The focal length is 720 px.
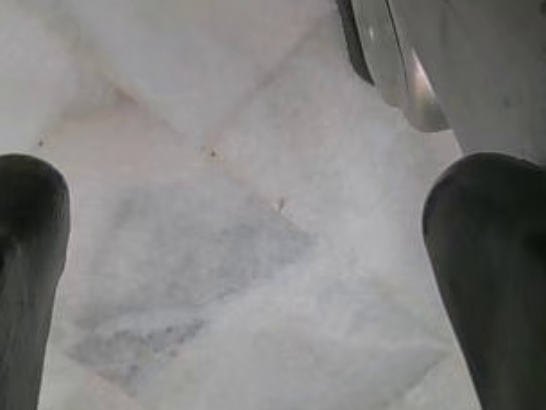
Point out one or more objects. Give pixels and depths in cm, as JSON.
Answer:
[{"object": "marble floor", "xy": [160, 88], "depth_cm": 58.9}]

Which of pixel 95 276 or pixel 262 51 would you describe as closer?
pixel 262 51

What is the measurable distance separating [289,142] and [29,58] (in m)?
0.23

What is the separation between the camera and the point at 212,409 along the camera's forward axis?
0.71m

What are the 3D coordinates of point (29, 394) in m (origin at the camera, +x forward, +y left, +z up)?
(0.083, 0.029, -0.022)

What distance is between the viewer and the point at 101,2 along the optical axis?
0.56 meters

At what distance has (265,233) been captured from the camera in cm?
64.5

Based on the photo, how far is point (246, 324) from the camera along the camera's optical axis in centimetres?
67.7

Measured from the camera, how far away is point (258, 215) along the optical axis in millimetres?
638

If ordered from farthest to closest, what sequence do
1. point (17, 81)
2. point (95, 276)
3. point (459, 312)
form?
point (95, 276), point (17, 81), point (459, 312)

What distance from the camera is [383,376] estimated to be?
704 mm

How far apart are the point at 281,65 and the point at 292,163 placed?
0.09m

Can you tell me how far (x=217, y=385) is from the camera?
2.292ft

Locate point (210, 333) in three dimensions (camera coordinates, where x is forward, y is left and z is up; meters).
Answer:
(0.678, 0.059, -0.120)

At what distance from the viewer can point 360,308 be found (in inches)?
26.63

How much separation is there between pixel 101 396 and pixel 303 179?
292 mm
